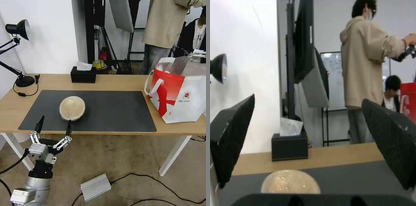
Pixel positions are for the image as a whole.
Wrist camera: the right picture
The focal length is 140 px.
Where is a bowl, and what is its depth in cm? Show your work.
Position in the image: (291, 181)
Edge pixels: (263, 181), (316, 181)
Apparent span = 316 - 263 = 53 px
Real span ≈ 15.4 cm
Depth = focal length * real span / apparent span = 140 * 15.4 / 53 = 40.7 cm
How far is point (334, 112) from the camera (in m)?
3.08
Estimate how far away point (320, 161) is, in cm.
71.2
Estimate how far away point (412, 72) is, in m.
3.22
